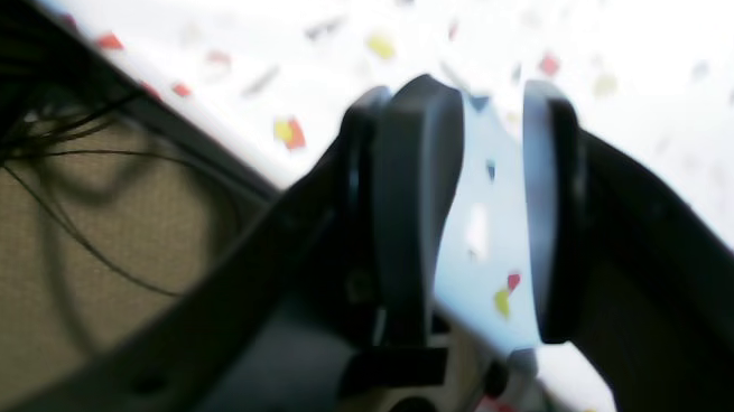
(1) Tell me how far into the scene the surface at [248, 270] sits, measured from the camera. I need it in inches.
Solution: 3.1in
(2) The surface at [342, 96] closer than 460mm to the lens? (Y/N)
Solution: Y
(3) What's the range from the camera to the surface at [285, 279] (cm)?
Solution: 7.5cm
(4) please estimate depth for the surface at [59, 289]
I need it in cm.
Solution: 96.4cm
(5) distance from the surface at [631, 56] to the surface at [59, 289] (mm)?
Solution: 921mm
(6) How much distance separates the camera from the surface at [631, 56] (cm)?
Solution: 23.0cm
